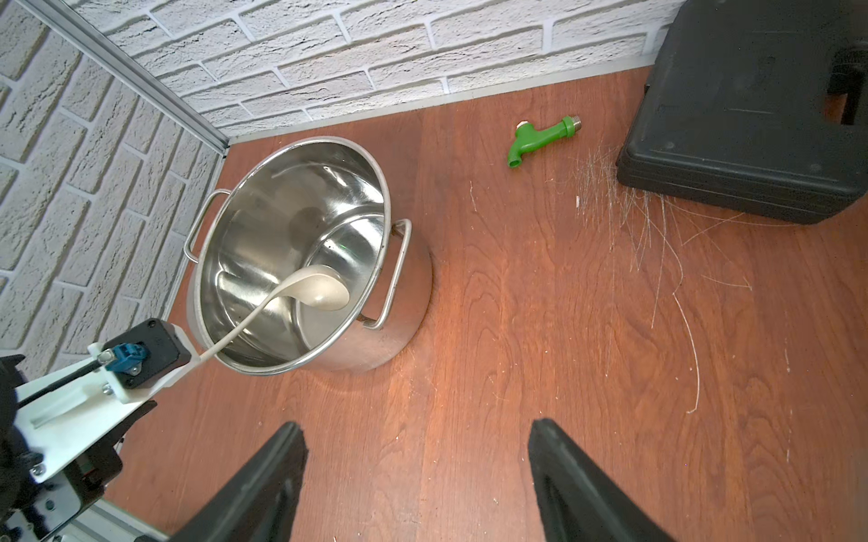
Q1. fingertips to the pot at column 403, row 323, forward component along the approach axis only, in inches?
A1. 9.8 inches

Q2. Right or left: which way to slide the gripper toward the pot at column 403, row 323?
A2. left

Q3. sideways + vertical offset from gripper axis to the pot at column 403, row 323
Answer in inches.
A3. left by 0.9 inches / down by 5.6 inches

